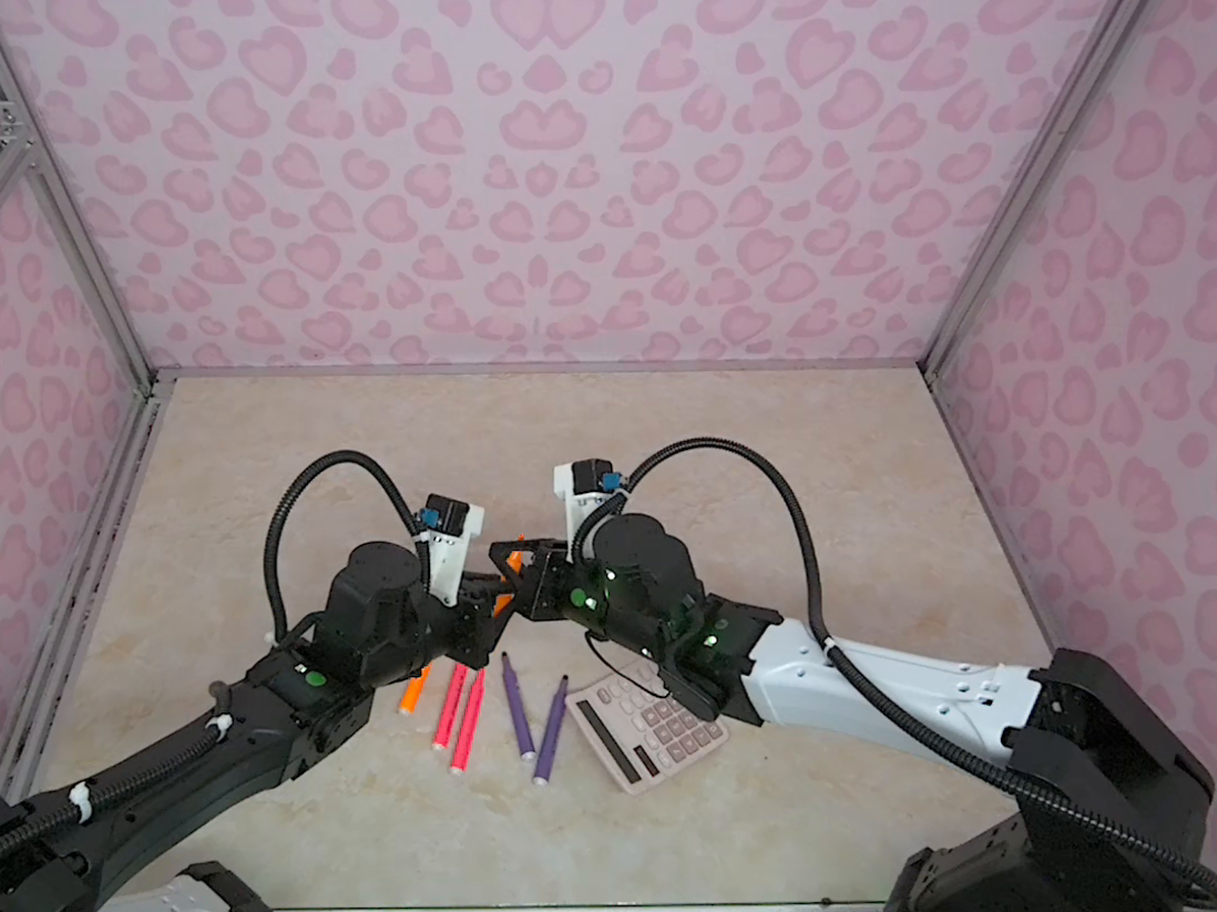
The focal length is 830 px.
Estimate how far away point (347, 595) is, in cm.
61.6
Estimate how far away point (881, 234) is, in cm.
109.9
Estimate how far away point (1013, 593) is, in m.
1.00
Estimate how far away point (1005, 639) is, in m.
0.96
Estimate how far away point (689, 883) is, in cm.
79.9
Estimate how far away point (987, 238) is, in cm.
109.2
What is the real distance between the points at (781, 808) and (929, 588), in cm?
34.5
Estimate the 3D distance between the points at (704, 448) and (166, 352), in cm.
86.7
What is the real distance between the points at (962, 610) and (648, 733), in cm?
42.3
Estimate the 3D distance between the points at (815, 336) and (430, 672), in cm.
74.4
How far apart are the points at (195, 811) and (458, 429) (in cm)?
71.2
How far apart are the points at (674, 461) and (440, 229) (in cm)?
52.2
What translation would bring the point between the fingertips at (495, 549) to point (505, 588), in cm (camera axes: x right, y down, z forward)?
0.9, 3.3, -3.5
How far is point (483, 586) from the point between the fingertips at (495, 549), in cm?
7.7
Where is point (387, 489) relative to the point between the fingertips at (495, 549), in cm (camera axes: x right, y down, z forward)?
-9.1, -6.5, -11.5
